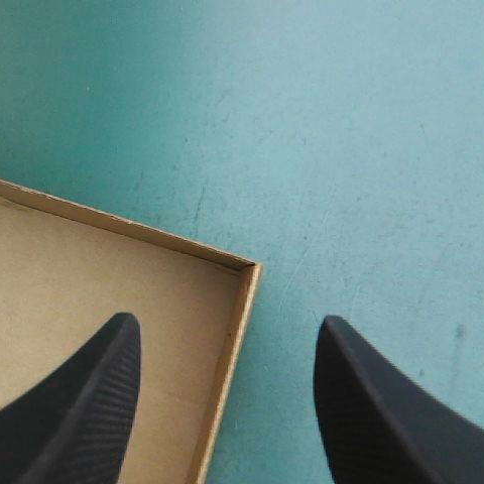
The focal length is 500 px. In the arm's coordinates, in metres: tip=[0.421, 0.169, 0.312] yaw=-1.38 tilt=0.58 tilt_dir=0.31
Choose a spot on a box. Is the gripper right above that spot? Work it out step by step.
Box: pixel (21, 261)
Spot straight below the gripper: (244, 337)
Error right in the picture ~ -0.161 m
Error up in the picture ~ 0.049 m
Picture right, in the arm's axes = (cos(yaw), sin(yaw)) = (cos(-1.38), sin(-1.38)) = (0.190, -0.982)
Picture up, in the arm's axes = (-sin(yaw), cos(yaw)) = (0.982, 0.190)
Move = error right * picture right + error up * picture up = -0.161 * (0.190, -0.982) + 0.049 * (0.982, 0.190) = (0.018, 0.167) m
Target = tip + move = (0.421, 0.169) + (0.018, 0.167) = (0.439, 0.336) m
Distance to move = sqrt(0.018**2 + 0.167**2) = 0.168 m
Lined up (within 0.02 m)? 0.168 >= 0.02, so no
